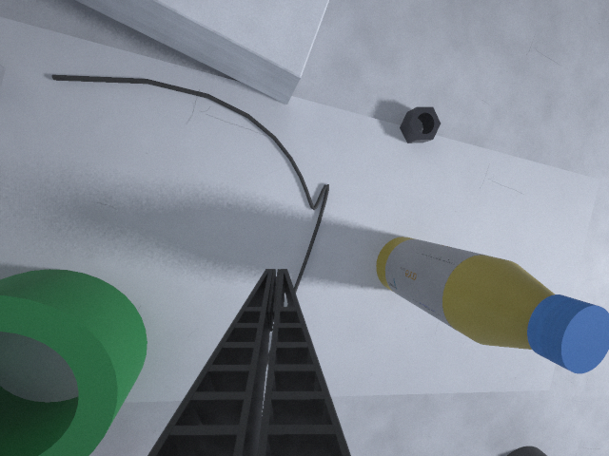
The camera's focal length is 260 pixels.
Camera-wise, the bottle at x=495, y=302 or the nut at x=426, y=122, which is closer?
the bottle
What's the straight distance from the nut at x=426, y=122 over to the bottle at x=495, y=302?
15.5 centimeters
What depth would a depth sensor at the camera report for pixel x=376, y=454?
25.5 centimeters
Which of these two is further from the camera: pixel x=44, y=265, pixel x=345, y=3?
pixel x=345, y=3
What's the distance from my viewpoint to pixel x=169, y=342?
19.5 centimeters
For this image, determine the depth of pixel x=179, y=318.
19.5 centimeters
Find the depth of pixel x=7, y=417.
16.2 centimeters
